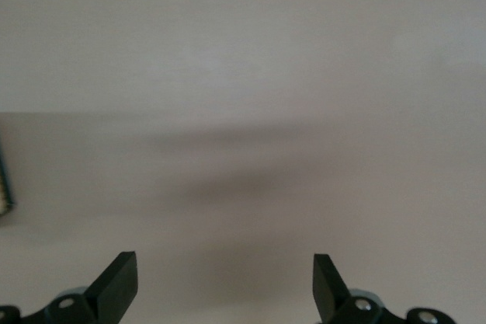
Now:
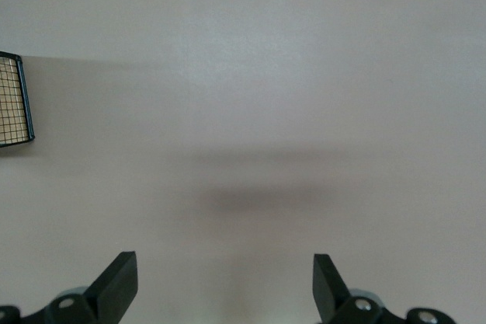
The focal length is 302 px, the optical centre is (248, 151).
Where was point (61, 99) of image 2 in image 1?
[46, 158]
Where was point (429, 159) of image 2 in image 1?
[444, 185]
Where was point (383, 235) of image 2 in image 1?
[403, 265]
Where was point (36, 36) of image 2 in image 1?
[10, 89]
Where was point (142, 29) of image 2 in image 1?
[136, 73]
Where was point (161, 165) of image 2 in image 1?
[169, 219]
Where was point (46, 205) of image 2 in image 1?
[37, 278]
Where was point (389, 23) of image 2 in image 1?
[399, 52]
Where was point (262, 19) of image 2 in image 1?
[269, 55]
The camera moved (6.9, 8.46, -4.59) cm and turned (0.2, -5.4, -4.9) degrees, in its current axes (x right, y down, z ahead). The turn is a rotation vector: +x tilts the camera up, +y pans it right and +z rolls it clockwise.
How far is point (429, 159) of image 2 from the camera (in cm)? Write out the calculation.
Same point in image 1: (444, 185)
Lens distortion: small
Corrected for the turn = (444, 185) rotated by (-0.2, 5.4, 4.9) degrees = (483, 208)
Disparity in x = 483 - 429 = 54 px
Pixels from centre = 483 - 248 = 235 px
Depth = (focal length × move right - pixels from centre × move ahead) / disparity = (302 × 6.9 - 235 × (-4.59)) / 54 = (2083.8 - (-1078.65)) / 54 = 3162.45 / 54 = 58.6 cm
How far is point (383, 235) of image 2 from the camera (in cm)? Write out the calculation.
Same point in image 1: (403, 265)
Lens distortion: small
Corrected for the turn = (403, 265) rotated by (-0.2, 5.4, 4.9) degrees = (430, 287)
Disparity in y = 287 - 235 = 52 px
Pixels from centre = 287 - 151 = 136 px
Depth = (focal length × move down - pixels from centre × move ahead) / disparity = (302 × 8.46 - 136 × (-4.59)) / 52 = (2554.92 - (-624.24)) / 52 = 3179.16 / 52 = 61.1 cm
